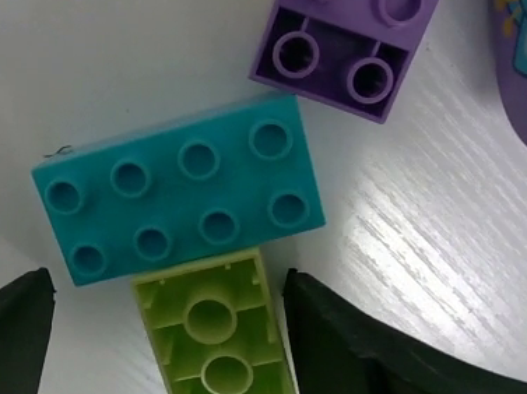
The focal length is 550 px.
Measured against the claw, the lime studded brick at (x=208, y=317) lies right.
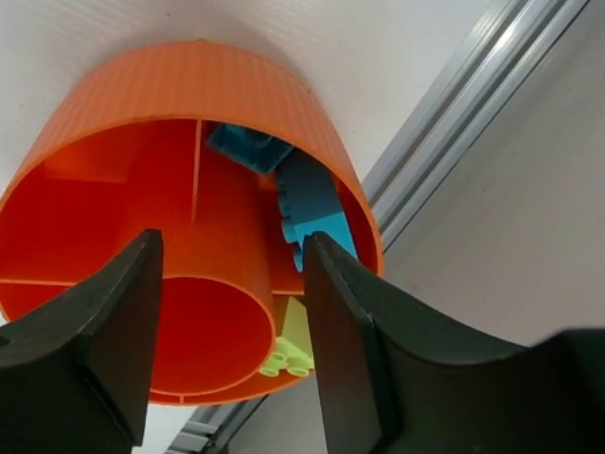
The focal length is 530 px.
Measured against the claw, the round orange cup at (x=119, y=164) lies left.
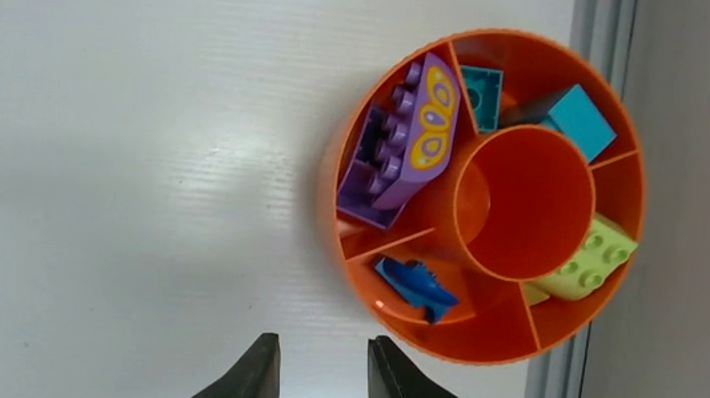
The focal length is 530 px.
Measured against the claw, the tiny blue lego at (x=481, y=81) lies right.
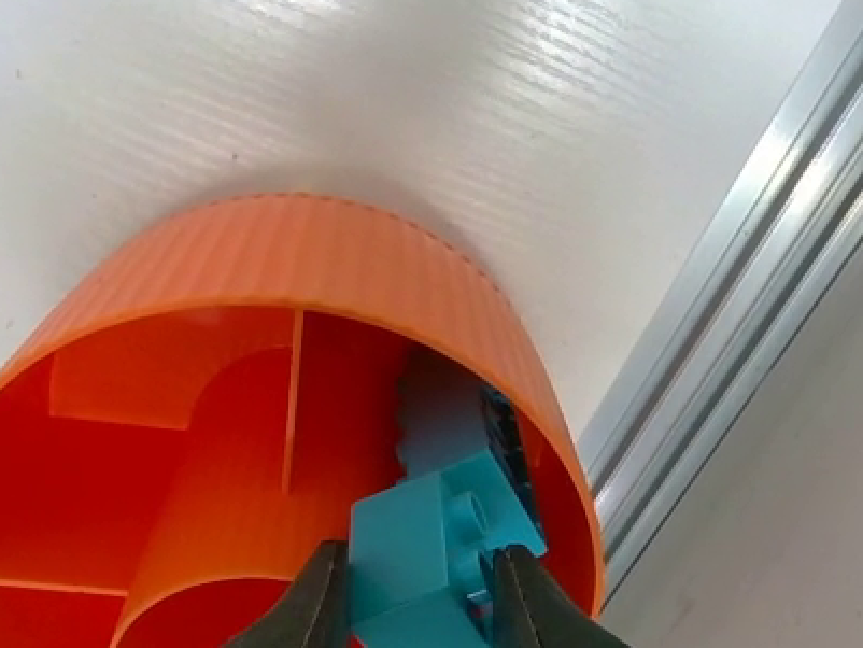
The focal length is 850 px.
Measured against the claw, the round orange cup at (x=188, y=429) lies left.
